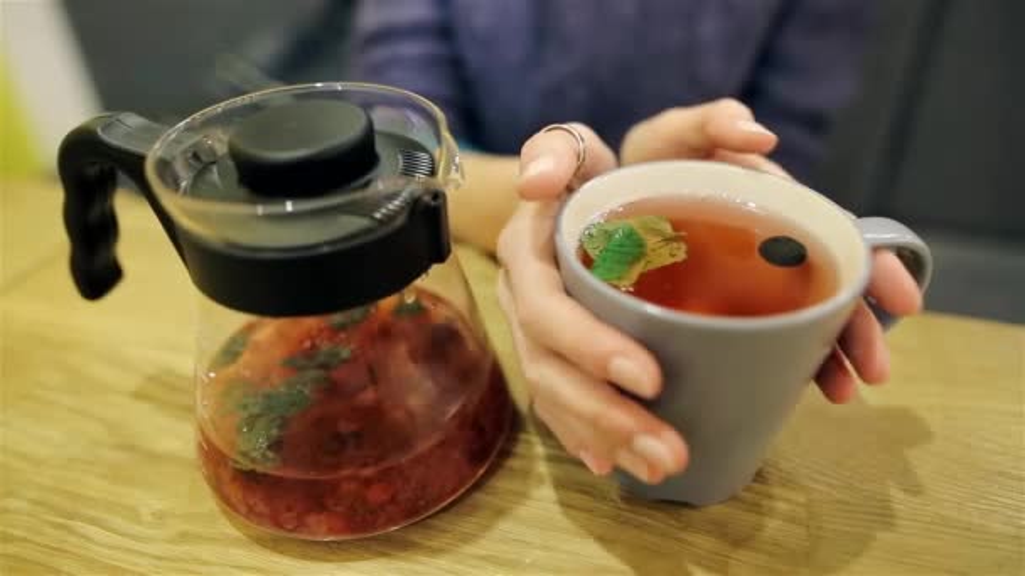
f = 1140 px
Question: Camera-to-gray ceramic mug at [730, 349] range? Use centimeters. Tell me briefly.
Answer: 32.7 centimeters from the camera.

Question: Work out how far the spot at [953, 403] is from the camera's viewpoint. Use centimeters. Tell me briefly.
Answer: Close to 44.4 centimeters.

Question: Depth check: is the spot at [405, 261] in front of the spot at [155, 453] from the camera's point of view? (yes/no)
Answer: yes

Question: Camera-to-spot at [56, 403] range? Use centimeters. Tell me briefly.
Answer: It's roughly 47.2 centimeters from the lens.

